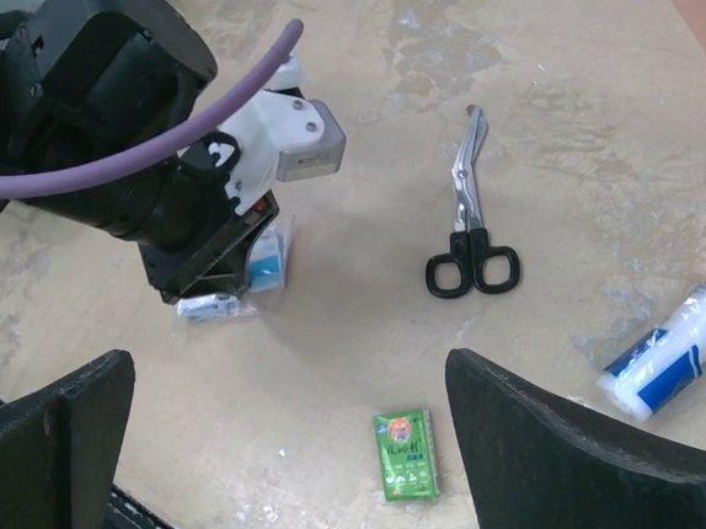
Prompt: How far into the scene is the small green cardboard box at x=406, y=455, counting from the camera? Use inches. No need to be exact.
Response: About 14 in.

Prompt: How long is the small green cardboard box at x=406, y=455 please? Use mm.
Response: It comes to about 56 mm.

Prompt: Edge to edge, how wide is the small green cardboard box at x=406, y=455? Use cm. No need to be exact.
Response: 4 cm, roughly.

